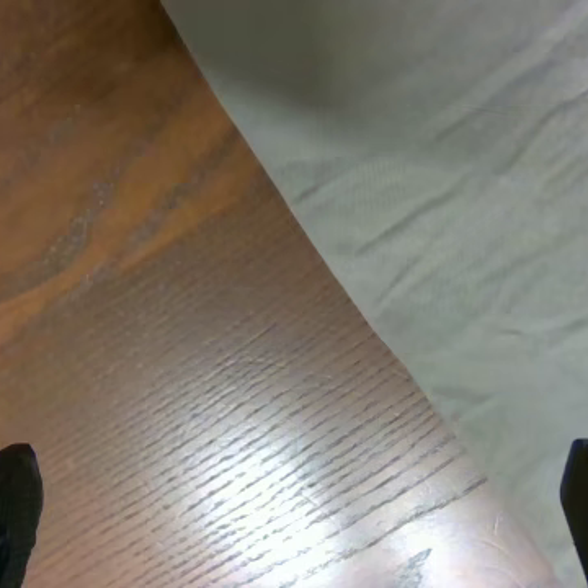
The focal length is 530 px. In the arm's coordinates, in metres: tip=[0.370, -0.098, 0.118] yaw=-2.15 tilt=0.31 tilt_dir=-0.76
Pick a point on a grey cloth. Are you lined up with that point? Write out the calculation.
Grey cloth: pixel (543, 157)
Going straight down, the gripper lands at: (281, 339)
Offset right in the picture ~ 0.094 m
Offset up in the picture ~ 0.072 m
Picture right, in the arm's axes = (cos(yaw), sin(yaw)) = (cos(-2.15), sin(-2.15)) = (-0.547, -0.837)
Picture up, in the arm's axes = (-sin(yaw), cos(yaw)) = (0.837, -0.547)
Move = offset right * picture right + offset up * picture up = 0.094 * (-0.547, -0.837) + 0.072 * (0.837, -0.547) = (0.009, -0.118) m
New position = tip + move = (0.370, -0.098) + (0.009, -0.118) = (0.379, -0.216) m
Length of the move = sqrt(0.009**2 + (-0.118)**2) = 0.118 m
Lined up (within 0.02 m)? 0.118 >= 0.02, so no
